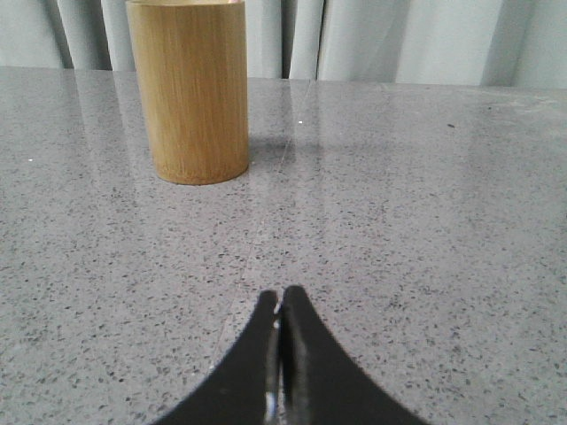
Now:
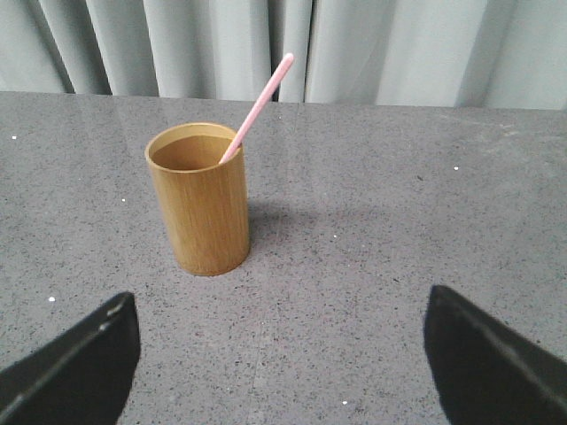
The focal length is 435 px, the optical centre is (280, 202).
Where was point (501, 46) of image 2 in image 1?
[528, 21]
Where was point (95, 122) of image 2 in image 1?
[88, 84]
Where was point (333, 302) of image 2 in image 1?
[352, 209]
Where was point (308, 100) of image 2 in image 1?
[321, 77]
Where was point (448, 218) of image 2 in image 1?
[490, 152]
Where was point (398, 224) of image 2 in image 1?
[429, 155]
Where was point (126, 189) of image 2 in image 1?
[109, 124]
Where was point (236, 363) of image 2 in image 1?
[220, 255]
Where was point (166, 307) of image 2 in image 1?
[135, 207]
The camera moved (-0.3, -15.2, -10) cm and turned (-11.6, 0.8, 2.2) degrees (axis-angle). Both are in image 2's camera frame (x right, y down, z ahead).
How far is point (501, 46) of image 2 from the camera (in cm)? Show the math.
Same point in image 1: (528, 21)
Lens distortion: small
Without the rotation = (528, 21) rotated by (11.6, -0.8, -2.2) degrees = (539, -102)
Shift in y = -102 − 46 = -148 px
Pixels from centre = -102 − 202 = -304 px
Depth = (focal length × move down − pixels from centre × move ahead) / shift = (435 × (-15.2) − (-304) × (-10)) / (-148) = (-6612 − 3040) / (-148) = -9652 / (-148) = 65.2 cm
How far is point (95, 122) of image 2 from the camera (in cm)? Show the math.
Same point in image 1: (88, 84)
Lens distortion: small
Without the rotation = (88, 84) rotated by (11.6, -0.8, -2.2) degrees = (58, -10)
Shift in y = -10 − 122 = -132 px
Pixels from centre = -10 − 202 = -212 px
Depth = (focal length × move down − pixels from centre × move ahead) / shift = (435 × (-15.2) − (-212) × (-10)) / (-132) = (-6612 − 2120) / (-132) = -8732 / (-132) = 66.2 cm
